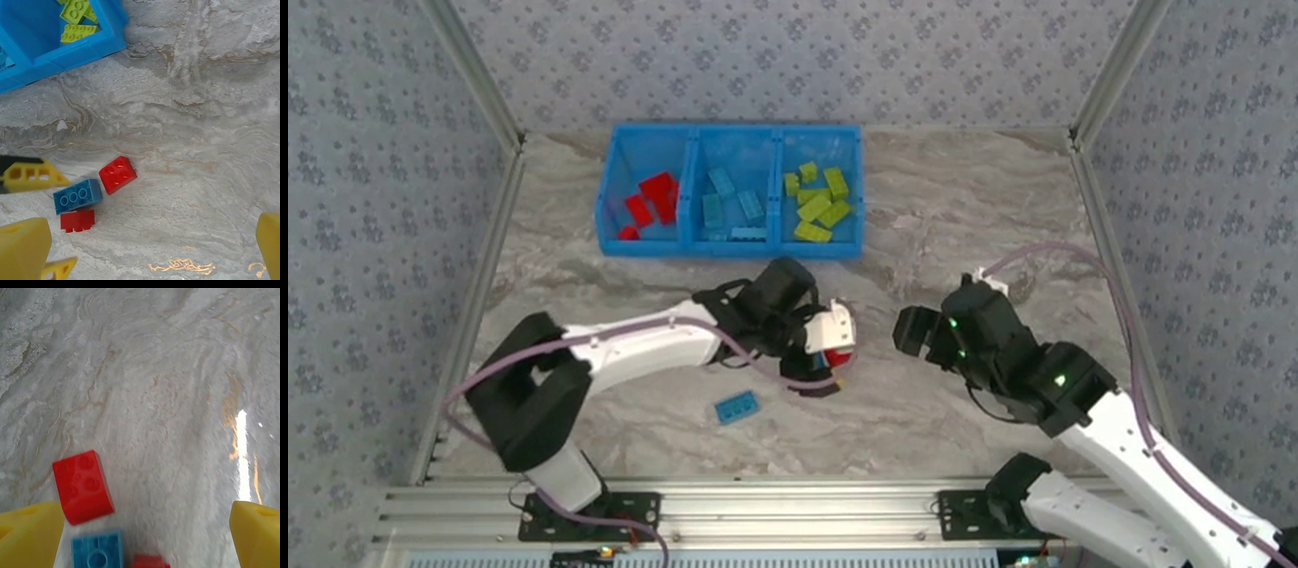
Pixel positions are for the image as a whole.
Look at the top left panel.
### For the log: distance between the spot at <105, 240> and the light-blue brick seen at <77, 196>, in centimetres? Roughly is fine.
Around 7 centimetres, point to point.

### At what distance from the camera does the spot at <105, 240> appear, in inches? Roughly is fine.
12 inches, roughly.

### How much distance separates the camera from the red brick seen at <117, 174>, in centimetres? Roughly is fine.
Looks like 29 centimetres.

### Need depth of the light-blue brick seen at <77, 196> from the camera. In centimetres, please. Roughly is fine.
I'd estimate 31 centimetres.

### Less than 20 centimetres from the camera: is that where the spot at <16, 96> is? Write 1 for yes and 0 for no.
0

